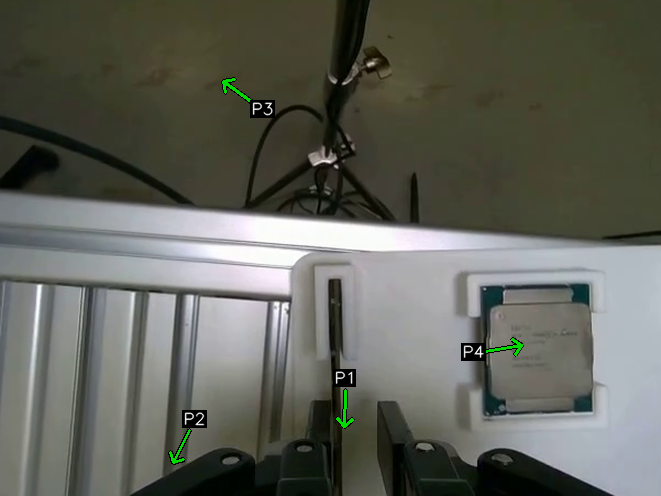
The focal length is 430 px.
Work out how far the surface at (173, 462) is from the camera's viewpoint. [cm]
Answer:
18 cm or so.
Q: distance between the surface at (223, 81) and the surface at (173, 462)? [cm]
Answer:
Around 100 cm.
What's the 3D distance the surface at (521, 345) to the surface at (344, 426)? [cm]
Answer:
The distance is about 8 cm.
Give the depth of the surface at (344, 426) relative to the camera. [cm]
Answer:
Around 18 cm.
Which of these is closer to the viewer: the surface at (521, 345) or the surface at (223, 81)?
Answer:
The surface at (521, 345).
